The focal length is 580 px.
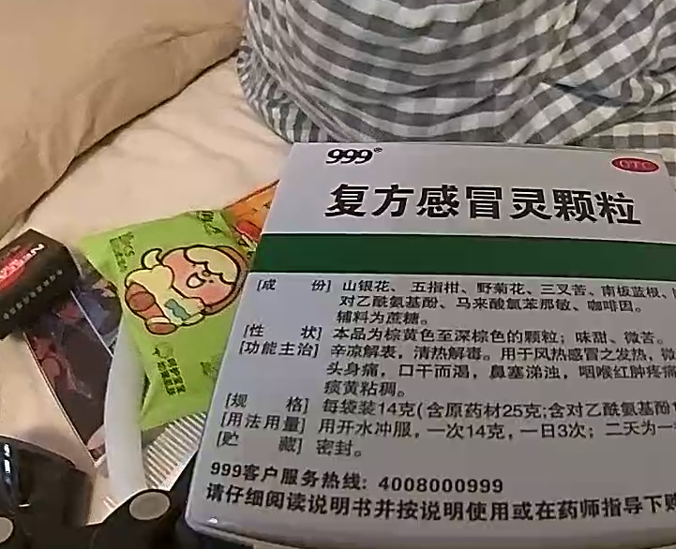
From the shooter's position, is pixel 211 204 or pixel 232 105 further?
pixel 232 105

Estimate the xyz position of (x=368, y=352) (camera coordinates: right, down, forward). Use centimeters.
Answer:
(0.4, 1.2, 8.6)

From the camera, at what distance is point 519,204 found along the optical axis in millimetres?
102

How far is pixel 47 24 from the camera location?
50.7 cm

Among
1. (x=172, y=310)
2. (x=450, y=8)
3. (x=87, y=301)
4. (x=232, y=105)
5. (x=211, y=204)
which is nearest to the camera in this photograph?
(x=450, y=8)

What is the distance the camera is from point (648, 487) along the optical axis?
6.5 cm

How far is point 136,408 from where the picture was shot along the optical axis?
289 millimetres

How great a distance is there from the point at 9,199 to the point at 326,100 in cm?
31.6

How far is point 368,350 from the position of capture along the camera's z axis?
8.6cm

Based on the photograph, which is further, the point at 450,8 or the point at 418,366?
the point at 450,8

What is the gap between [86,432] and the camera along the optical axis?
11.93 inches

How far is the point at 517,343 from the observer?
0.083 metres

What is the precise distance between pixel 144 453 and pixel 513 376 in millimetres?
266

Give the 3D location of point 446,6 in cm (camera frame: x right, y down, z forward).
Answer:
(4.4, -11.8, 23.3)

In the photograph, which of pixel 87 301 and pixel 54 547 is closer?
pixel 54 547

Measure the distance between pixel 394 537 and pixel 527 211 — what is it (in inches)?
2.47

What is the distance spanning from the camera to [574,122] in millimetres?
328

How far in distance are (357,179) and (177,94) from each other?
550 mm

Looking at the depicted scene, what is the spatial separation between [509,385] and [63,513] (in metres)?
0.286

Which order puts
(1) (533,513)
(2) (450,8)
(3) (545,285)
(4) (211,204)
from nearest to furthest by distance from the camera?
(1) (533,513) → (3) (545,285) → (2) (450,8) → (4) (211,204)

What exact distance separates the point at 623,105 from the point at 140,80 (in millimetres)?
450

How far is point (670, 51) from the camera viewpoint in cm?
30.3

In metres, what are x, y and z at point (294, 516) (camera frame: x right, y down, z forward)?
(-0.007, 0.031, 0.071)
